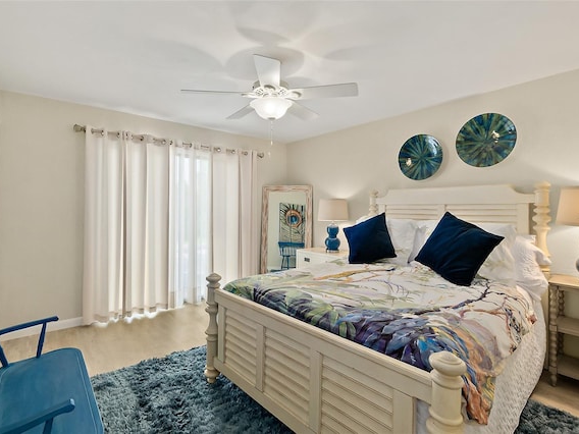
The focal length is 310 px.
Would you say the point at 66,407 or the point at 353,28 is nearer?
the point at 66,407

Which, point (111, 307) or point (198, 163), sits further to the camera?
point (198, 163)

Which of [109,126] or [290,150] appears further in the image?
[290,150]

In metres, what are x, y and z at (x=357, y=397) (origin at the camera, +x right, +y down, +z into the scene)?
(0.31, 0.82, 1.41)

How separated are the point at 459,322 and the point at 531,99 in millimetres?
2394

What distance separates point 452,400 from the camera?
1.08m

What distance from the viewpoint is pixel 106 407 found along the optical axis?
204 cm

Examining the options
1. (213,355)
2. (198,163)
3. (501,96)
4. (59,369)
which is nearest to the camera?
(59,369)

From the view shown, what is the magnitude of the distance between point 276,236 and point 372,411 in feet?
12.2

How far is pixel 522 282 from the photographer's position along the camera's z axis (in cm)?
237

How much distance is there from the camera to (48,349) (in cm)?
287

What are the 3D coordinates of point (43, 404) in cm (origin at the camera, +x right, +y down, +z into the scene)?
(-110, 84, 139)

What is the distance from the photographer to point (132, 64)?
8.20ft

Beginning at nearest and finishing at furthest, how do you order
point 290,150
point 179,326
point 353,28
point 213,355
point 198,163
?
point 353,28 < point 213,355 < point 179,326 < point 198,163 < point 290,150

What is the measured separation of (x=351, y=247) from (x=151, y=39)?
2.40 meters

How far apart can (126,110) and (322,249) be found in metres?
3.02

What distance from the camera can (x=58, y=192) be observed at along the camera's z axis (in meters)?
3.33

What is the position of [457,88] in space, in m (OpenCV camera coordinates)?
(1.57, -1.21, 2.93)

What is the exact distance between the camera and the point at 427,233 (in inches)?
116

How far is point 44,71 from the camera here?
2.64m

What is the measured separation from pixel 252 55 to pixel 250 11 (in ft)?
1.64

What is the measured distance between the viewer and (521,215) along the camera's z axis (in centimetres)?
276

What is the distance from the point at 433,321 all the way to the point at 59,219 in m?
3.69
